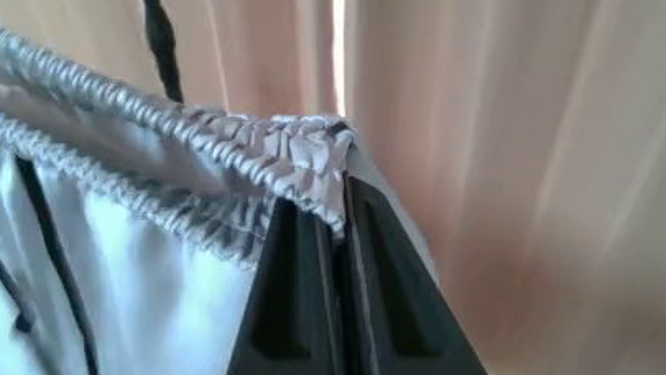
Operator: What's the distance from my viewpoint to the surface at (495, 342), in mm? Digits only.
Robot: 962
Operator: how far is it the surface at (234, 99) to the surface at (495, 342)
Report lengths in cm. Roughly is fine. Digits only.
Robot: 62
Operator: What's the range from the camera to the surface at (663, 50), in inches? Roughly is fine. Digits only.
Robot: 20
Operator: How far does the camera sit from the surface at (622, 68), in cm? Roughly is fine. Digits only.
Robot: 55
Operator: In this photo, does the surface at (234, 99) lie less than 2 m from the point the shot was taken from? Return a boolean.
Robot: true
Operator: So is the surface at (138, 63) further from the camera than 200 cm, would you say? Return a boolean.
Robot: false
